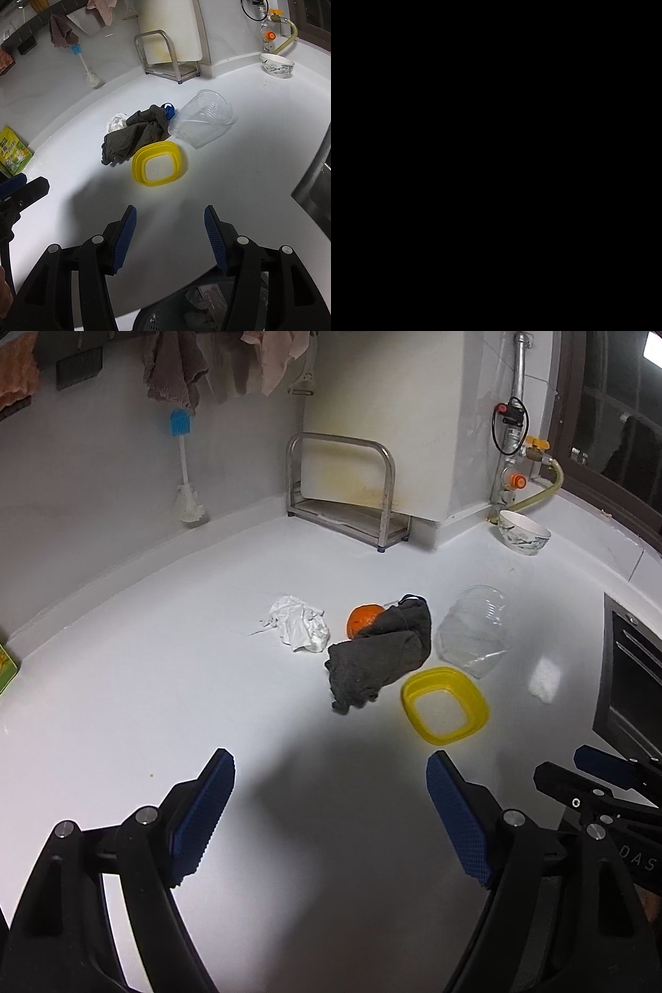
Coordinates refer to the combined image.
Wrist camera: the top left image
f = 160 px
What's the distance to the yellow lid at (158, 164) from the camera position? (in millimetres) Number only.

241

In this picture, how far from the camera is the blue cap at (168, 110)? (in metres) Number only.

0.275

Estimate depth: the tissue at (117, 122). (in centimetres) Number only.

31.6

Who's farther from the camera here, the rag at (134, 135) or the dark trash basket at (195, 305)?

rag

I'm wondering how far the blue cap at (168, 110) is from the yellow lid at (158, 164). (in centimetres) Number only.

10.6

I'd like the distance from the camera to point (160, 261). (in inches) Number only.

6.1

